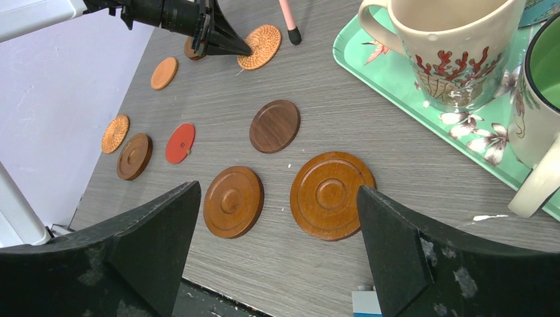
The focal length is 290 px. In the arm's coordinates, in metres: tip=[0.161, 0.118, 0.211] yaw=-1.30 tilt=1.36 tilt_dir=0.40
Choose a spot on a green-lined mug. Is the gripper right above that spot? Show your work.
Green-lined mug: at (533, 129)
Where the gripper would land: (380, 243)
Gap right in the picture: about 0.139 m
Gap up in the picture: about 0.059 m
Picture right, in the arm's axes = (cos(yaw), sin(yaw)) = (cos(-1.30), sin(-1.30)) = (0.267, -0.964)
Picture up, in the arm's axes = (-sin(yaw), cos(yaw)) = (0.964, 0.267)
Move = gap right * picture right + gap up * picture up = 0.139 * (0.267, -0.964) + 0.059 * (0.964, 0.267) = (0.094, -0.118) m
Goal = tip + move = (0.161, 0.118) + (0.094, -0.118) = (0.255, 0.000) m
Length of the move = sqrt(0.094^2 + (-0.118)^2) = 0.151 m
Lined up (within 0.02 m)? 0.151 >= 0.02, so no
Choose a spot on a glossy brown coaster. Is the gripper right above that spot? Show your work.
Glossy brown coaster: at (331, 176)
Where the gripper would land: (380, 243)
Gap right in the picture: about -0.045 m
Gap up in the picture: about 0.084 m
Picture right, in the arm's axes = (cos(yaw), sin(yaw)) = (cos(-1.30), sin(-1.30)) = (0.267, -0.964)
Picture up, in the arm's axes = (-sin(yaw), cos(yaw)) = (0.964, 0.267)
Move = gap right * picture right + gap up * picture up = -0.045 * (0.267, -0.964) + 0.084 * (0.964, 0.267) = (0.069, 0.066) m
Goal = tip + move = (0.161, 0.118) + (0.069, 0.066) = (0.230, 0.184) m
Length of the move = sqrt(0.069^2 + 0.066^2) = 0.095 m
Lined up (within 0.02 m)? 0.095 >= 0.02, so no
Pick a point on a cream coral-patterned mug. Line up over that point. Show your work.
Cream coral-patterned mug: at (454, 35)
Where the gripper would land: (380, 243)
Gap right in the picture: about 0.105 m
Gap up in the picture: about 0.115 m
Picture right, in the arm's axes = (cos(yaw), sin(yaw)) = (cos(-1.30), sin(-1.30)) = (0.267, -0.964)
Picture up, in the arm's axes = (-sin(yaw), cos(yaw)) = (0.964, 0.267)
Move = gap right * picture right + gap up * picture up = 0.105 * (0.267, -0.964) + 0.115 * (0.964, 0.267) = (0.139, -0.071) m
Goal = tip + move = (0.161, 0.118) + (0.139, -0.071) = (0.300, 0.047) m
Length of the move = sqrt(0.139^2 + (-0.071)^2) = 0.156 m
Already lined up (within 0.02 m)? 0.156 >= 0.02, so no
